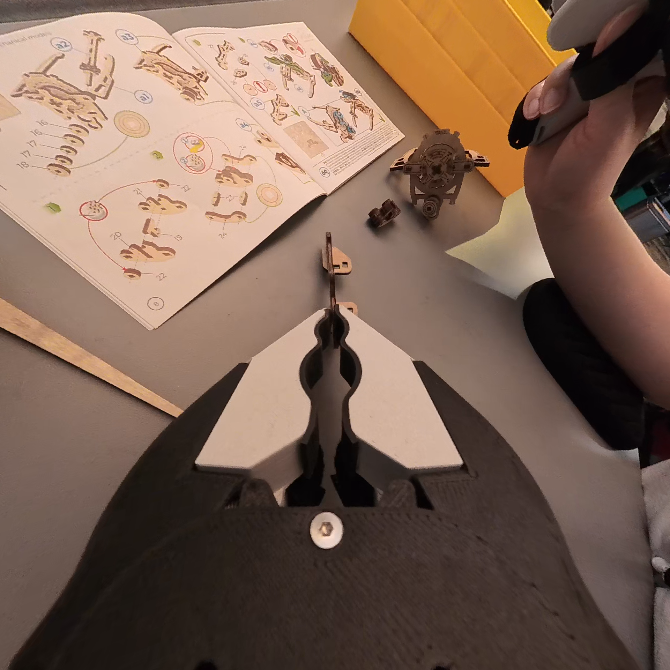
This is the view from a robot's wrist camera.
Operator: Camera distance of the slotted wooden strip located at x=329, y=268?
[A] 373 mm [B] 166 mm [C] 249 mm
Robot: [B]
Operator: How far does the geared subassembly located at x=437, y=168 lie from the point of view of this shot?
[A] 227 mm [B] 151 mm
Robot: [A]
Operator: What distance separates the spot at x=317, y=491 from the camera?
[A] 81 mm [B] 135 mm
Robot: [B]
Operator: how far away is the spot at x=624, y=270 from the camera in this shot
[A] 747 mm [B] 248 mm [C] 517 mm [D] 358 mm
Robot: [B]
